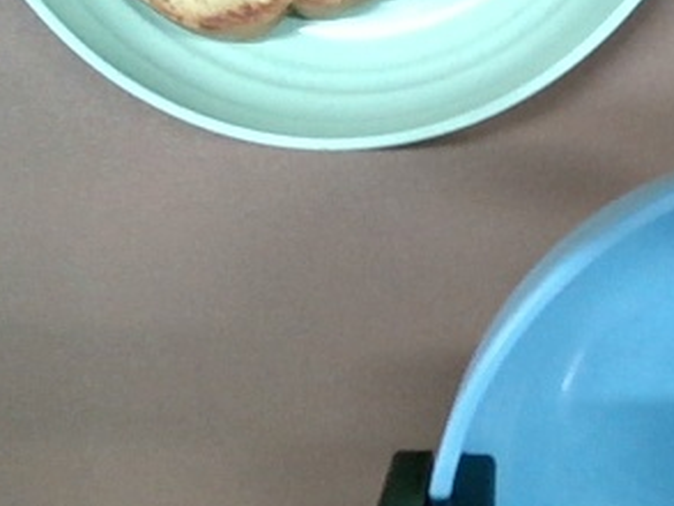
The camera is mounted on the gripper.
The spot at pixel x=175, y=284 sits 27.8 cm from the camera.
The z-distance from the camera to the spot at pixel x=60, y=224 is 28.2 cm.
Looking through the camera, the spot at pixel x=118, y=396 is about 28.9 cm away.
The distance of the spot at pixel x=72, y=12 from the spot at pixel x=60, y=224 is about 6.7 cm.
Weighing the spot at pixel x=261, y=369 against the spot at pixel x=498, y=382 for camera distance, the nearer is the spot at pixel x=498, y=382.
